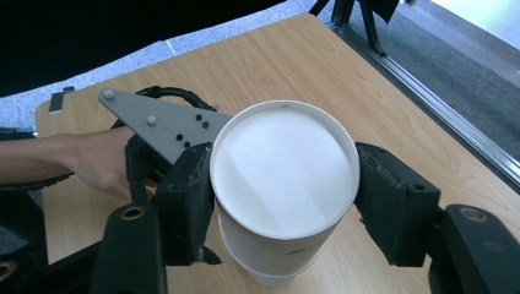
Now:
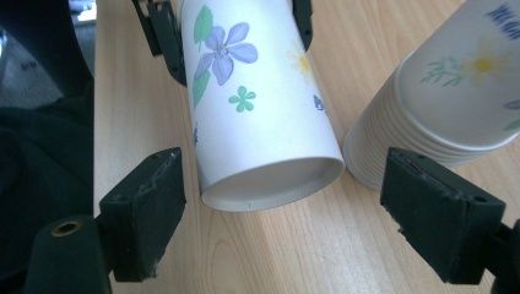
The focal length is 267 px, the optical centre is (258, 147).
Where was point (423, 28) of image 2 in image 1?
hidden
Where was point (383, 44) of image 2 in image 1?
hidden
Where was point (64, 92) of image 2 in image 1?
[24, 239]
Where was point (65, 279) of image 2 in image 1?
on the gripper
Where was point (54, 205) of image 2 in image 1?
out of view
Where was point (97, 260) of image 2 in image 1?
on the gripper
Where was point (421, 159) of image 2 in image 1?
on the gripper
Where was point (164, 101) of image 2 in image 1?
hidden
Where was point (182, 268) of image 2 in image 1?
out of view
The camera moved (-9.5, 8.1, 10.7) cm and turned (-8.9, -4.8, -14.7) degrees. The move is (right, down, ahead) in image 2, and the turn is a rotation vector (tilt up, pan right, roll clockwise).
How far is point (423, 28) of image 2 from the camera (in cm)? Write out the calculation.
Match in image 1: hidden, so can't triangulate
Depth by eye ~ 30.6 cm
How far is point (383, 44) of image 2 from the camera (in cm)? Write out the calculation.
Match in image 1: hidden, so can't triangulate
Depth by eye ~ 29.6 cm
